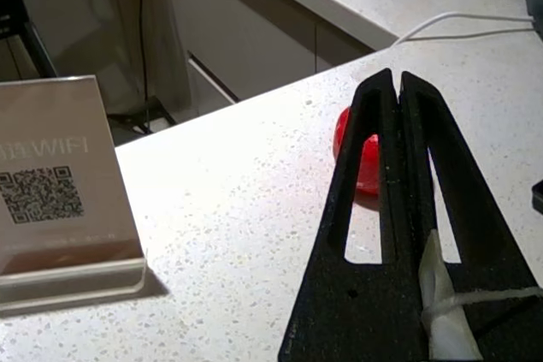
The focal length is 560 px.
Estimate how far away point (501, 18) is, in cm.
69.9
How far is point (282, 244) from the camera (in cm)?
42.0
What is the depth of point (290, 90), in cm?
58.8
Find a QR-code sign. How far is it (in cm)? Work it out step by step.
Position in the image: (38, 191)
Edge pixels: (3, 198), (77, 191)
Size in the image = sqrt((77 - 3)^2 + (198 - 191)^2) = 74 px
True size ≈ 4.3 cm
Depth = focal length * true size / size in the image = 560 * 4.3 / 74 = 32.5 cm
